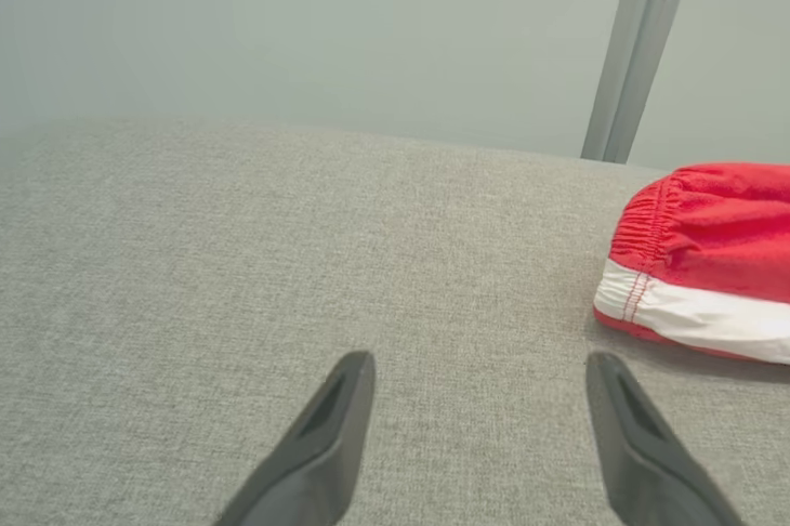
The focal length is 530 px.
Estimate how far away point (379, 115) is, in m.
0.693
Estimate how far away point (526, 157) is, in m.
0.402
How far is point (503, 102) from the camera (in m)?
0.683
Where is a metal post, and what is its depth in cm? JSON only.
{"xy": [630, 43], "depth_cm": 64.4}
